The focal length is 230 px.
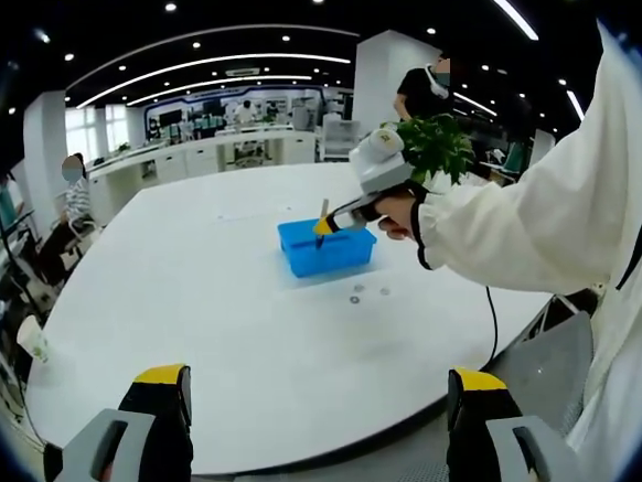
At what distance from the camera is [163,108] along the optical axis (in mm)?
4148

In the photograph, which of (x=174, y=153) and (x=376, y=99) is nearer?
(x=174, y=153)

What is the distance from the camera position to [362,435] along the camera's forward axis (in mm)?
183

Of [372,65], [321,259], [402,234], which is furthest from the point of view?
[372,65]

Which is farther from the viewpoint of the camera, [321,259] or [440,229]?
[321,259]

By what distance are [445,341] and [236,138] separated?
292.2 centimetres

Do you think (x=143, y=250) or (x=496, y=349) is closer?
(x=496, y=349)

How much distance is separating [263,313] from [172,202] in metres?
0.653

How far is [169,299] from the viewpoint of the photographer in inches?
13.30

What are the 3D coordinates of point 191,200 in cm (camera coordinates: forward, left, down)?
(73.4, 46.1, -15.2)

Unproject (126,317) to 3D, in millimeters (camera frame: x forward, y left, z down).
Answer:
(286, 343, 125)

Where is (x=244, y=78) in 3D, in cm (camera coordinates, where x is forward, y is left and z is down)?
(435.9, 180.9, -389.4)

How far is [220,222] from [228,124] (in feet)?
17.549

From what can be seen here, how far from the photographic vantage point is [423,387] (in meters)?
0.229

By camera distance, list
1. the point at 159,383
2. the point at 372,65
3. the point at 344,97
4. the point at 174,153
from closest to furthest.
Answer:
the point at 159,383, the point at 174,153, the point at 372,65, the point at 344,97

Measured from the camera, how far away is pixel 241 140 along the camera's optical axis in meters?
2.541

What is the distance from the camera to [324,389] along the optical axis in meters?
0.233

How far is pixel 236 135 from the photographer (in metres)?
2.821

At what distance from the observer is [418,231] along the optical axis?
0.273 metres

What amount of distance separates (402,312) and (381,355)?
9.2 centimetres

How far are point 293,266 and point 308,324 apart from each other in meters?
0.111

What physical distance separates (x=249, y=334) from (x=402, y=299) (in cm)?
25.0

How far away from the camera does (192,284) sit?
37.8 cm
